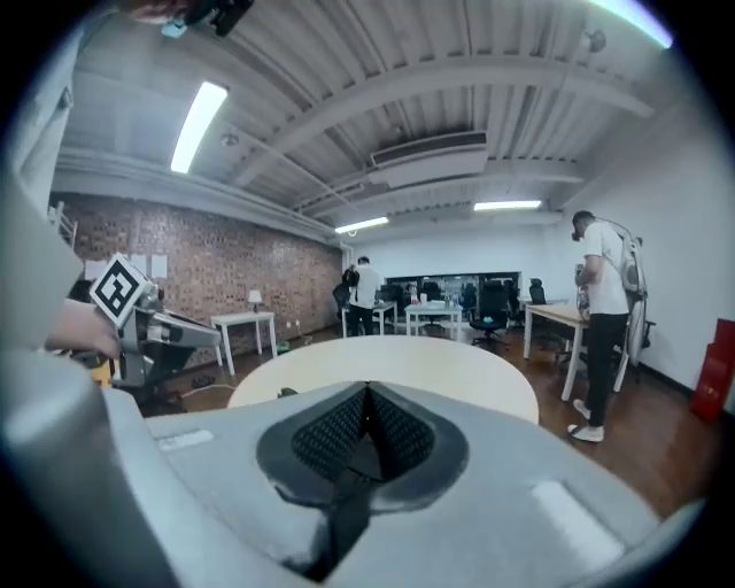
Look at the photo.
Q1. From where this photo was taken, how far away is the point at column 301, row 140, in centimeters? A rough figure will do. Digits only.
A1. 142

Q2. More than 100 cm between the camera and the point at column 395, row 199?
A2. yes

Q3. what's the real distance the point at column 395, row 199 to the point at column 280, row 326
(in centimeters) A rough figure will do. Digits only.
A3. 366

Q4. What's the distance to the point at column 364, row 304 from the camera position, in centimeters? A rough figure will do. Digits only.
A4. 270

